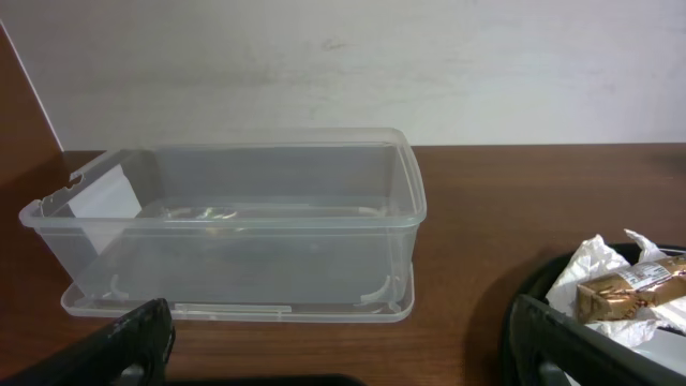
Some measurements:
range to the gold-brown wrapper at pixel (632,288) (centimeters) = 27
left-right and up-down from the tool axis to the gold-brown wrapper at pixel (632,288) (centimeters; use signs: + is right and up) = (+23, -11)
